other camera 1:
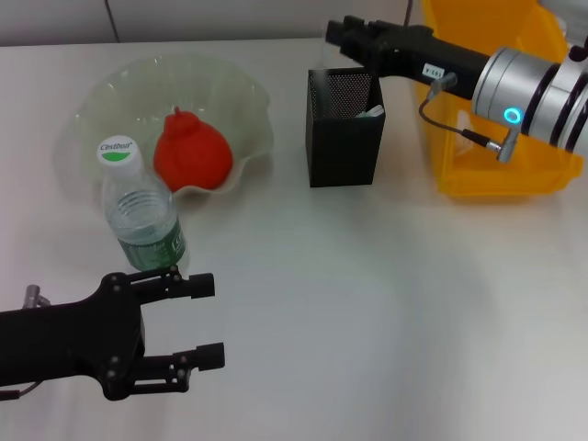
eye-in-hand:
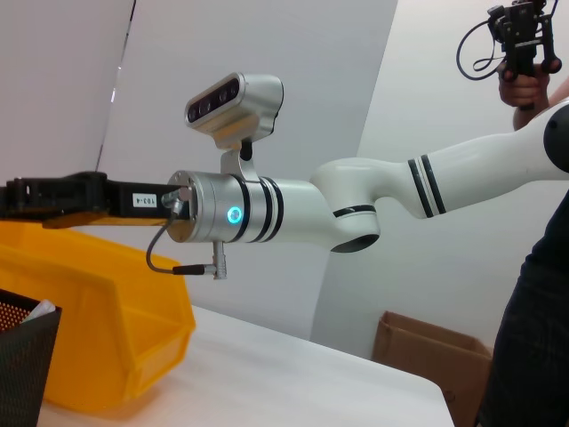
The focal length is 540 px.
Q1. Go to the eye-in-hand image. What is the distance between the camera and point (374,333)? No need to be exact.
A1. 2.6 metres

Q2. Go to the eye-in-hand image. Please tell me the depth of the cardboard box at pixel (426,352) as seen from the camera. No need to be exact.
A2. 2.3 metres

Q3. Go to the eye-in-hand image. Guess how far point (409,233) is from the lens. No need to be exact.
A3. 2.6 metres

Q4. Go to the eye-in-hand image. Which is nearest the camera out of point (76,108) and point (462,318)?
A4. point (76,108)

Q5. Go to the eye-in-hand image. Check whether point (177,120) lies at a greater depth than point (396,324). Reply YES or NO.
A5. NO

